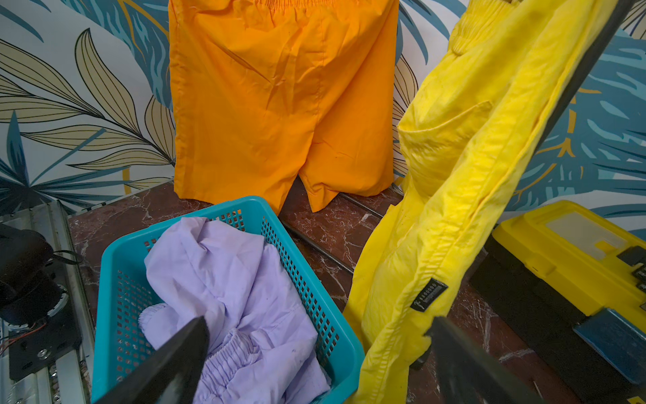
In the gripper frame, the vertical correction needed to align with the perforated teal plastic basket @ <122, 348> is 0.187 metres down.
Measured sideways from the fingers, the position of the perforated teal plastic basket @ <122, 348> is 0.239 metres to the left.
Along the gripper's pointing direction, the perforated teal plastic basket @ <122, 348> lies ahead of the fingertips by 0.106 metres.
